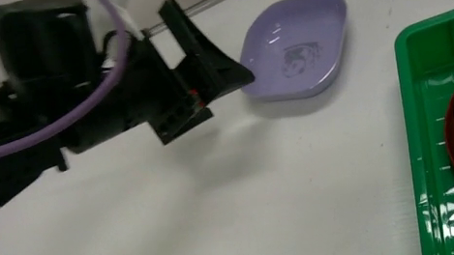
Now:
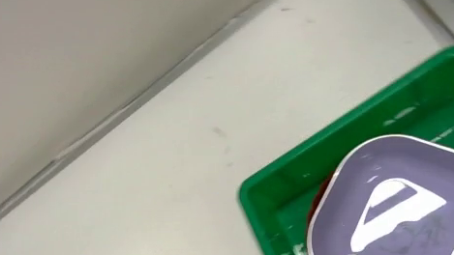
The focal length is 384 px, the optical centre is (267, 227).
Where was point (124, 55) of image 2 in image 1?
out of view
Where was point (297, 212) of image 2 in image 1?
[445, 85]
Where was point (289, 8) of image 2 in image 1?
out of view
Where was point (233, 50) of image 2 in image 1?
out of view
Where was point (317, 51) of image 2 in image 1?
out of view
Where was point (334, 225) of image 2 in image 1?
out of view
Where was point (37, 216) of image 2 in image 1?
hidden
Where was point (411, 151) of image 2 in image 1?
out of view
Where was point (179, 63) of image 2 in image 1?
out of view
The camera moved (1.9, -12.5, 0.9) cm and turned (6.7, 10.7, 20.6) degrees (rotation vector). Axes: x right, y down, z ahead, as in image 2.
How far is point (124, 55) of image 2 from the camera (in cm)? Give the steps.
Match in image 1: out of view, so can't triangulate
Depth by eye ≈ 51.6 cm
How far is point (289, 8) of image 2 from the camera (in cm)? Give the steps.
Match in image 1: out of view, so can't triangulate
Depth by eye ≈ 48.5 cm
